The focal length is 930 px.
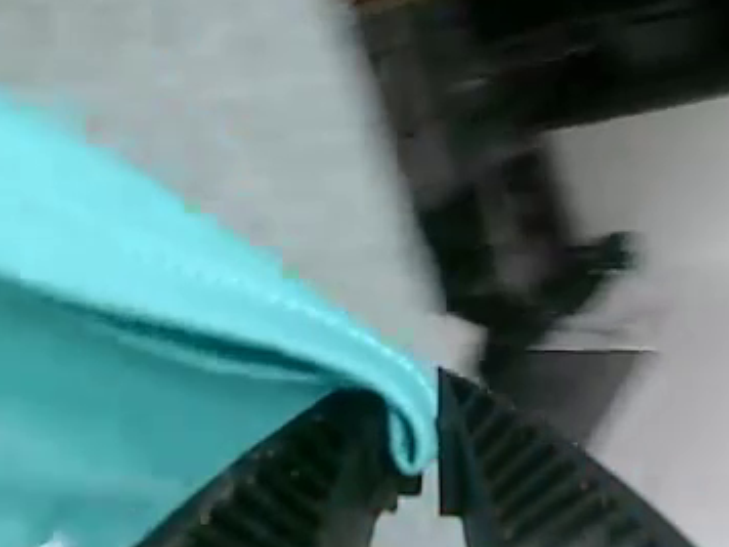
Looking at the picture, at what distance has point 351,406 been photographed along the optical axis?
0.12 metres

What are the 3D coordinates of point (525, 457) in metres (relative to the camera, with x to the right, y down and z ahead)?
(0.019, 0.021, 0.107)

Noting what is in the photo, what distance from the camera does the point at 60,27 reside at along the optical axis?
0.28 metres

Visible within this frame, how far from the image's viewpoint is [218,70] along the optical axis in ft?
1.02

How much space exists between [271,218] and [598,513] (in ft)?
0.77

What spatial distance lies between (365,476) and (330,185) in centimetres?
22.9

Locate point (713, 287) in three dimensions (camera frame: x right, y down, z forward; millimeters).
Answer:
(355, 15, 920)

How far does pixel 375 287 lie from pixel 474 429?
0.24m

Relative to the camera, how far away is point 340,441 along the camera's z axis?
11.5cm

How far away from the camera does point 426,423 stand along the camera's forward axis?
0.13m

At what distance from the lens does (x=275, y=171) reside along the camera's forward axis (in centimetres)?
32.4

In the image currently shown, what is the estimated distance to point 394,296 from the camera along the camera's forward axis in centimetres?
36.0

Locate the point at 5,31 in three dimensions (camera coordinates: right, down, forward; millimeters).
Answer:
(-97, -66, 264)

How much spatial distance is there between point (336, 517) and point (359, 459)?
0.036 feet

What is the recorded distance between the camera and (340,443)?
0.12 meters

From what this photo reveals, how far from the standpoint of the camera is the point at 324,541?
0.332 ft
